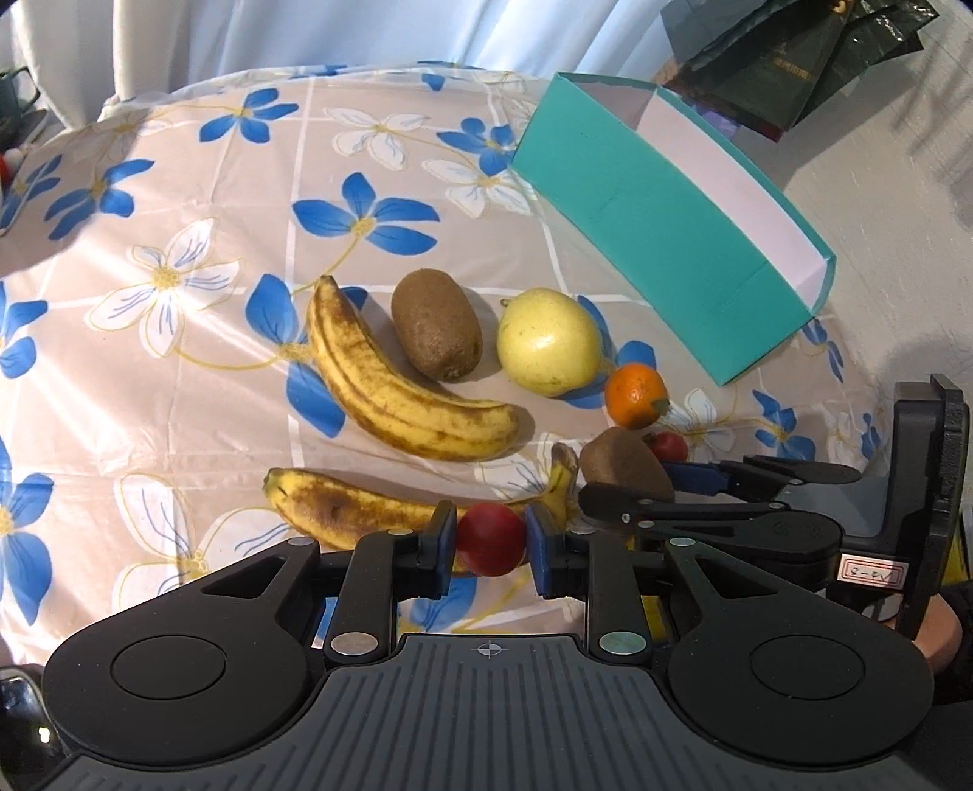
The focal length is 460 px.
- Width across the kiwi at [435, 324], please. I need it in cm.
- roughly 4.6 centimeters
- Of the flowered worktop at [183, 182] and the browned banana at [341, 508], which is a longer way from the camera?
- the flowered worktop
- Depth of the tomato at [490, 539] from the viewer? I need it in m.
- roughly 0.131 meters
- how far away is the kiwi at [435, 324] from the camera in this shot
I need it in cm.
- roughly 24.2 centimeters
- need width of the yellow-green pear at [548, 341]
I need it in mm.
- roughly 60 millimeters
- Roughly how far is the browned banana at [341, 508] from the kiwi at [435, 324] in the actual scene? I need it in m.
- roughly 0.109 meters
